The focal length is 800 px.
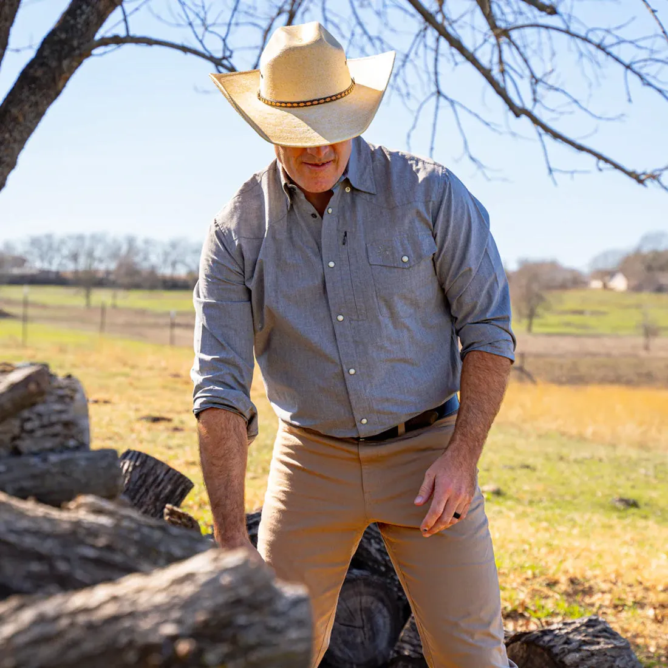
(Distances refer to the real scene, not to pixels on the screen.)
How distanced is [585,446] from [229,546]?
13.4m

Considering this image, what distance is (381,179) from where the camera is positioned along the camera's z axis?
9.52 feet

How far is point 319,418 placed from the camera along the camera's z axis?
9.46ft

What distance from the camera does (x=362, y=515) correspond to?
2.88 metres

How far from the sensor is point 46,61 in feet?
14.8

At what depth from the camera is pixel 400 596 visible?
4.01 m

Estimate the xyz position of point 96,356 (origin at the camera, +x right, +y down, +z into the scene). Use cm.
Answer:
(-655, 63, 2211)

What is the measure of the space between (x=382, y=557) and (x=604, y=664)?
3.83ft

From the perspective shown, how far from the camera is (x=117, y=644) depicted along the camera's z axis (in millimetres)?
1126

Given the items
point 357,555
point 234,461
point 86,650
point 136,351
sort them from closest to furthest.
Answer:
point 86,650 → point 234,461 → point 357,555 → point 136,351

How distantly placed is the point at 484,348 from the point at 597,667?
1678 mm

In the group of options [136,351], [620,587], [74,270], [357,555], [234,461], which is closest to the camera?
[234,461]

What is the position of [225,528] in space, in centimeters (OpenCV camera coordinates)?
(-34, 61, 253)

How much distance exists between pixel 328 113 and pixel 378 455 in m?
1.19

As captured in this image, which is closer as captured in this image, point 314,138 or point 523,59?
point 314,138

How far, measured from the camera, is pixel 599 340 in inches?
2226

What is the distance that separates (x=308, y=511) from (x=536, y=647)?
1.41m

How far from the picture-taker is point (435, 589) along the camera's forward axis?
273cm

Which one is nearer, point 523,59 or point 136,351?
point 523,59

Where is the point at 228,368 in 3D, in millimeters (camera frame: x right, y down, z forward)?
(-351, 114, 2664)

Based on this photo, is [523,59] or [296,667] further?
[523,59]

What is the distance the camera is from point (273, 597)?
123 centimetres

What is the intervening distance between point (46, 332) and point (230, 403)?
147 ft
